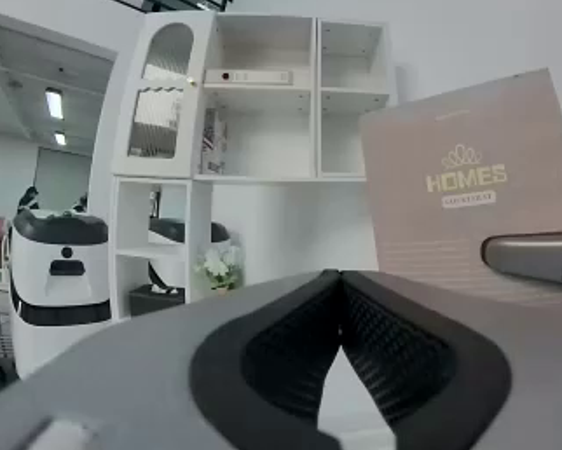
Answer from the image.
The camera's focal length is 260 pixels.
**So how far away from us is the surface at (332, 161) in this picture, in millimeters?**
I'd estimate 1128mm.

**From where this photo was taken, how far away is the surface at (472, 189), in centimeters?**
17.8cm from the camera.

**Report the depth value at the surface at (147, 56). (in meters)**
Maybe 0.826m.

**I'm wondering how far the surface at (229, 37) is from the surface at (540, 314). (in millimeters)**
Straight line: 1240mm.

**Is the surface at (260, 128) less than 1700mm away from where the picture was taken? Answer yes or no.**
Yes

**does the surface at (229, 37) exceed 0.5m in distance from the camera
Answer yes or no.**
Yes

